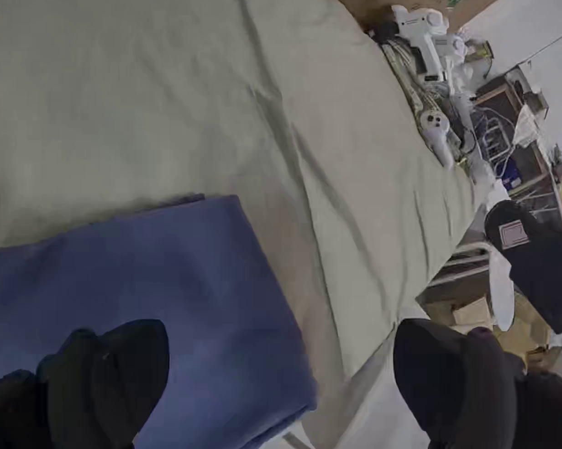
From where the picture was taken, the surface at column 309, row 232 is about 9.9 inches away.
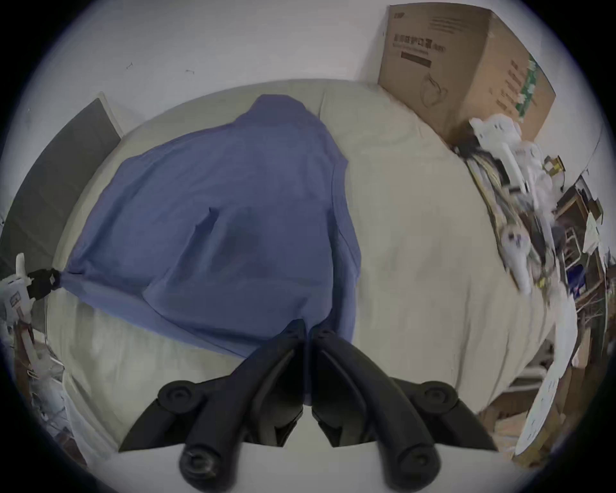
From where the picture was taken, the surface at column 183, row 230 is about 8.7 inches away.
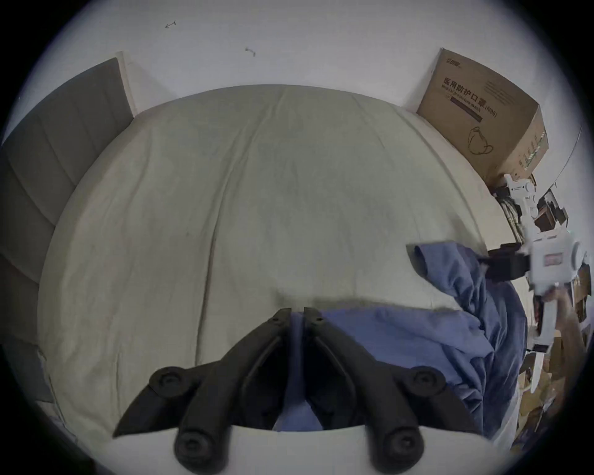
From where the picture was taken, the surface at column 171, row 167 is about 9.2 inches away.
